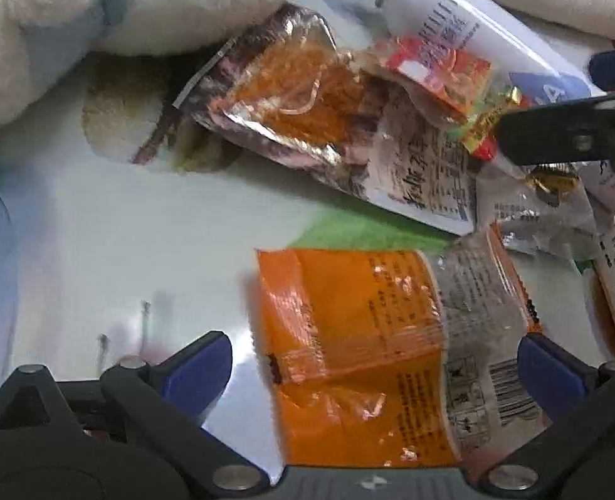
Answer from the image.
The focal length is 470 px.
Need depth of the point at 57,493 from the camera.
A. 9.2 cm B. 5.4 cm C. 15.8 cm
B
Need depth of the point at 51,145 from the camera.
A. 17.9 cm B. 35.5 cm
A
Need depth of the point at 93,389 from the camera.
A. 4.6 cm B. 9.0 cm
B
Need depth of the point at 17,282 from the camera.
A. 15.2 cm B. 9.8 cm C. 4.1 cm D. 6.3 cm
A
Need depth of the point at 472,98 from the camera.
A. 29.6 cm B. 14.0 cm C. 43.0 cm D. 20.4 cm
D
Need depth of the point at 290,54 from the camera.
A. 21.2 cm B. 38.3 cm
A
